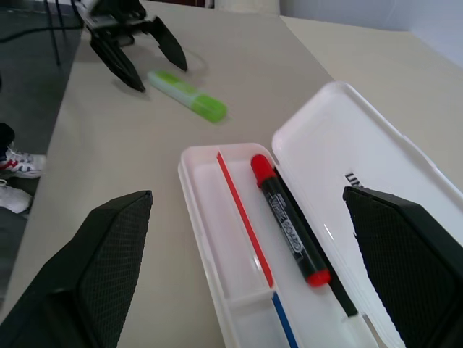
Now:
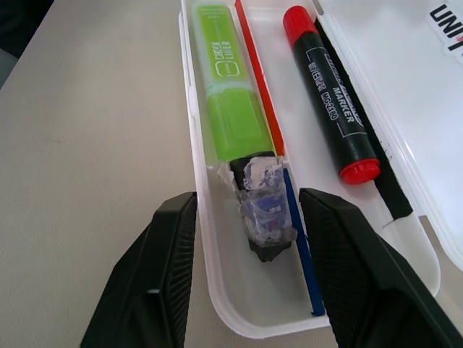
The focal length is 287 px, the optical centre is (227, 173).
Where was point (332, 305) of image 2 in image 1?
on the gripper
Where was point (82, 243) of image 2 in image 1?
out of view
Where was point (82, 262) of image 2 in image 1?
out of view
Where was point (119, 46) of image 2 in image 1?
hidden
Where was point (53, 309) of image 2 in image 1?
out of view
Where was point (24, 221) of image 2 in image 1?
out of view
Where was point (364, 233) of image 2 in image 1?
on the gripper
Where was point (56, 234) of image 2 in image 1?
out of view
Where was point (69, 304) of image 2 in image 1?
out of view
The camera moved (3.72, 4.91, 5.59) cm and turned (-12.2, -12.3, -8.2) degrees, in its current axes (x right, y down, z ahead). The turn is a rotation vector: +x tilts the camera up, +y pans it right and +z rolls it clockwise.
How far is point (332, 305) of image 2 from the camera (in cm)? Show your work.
Match in image 1: it moves with the camera, so can't triangulate
Depth by eye ~ 7.8 cm
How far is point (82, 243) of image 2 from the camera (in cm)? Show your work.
Match in image 1: out of view, so can't triangulate
Depth by eye ~ 12.0 cm
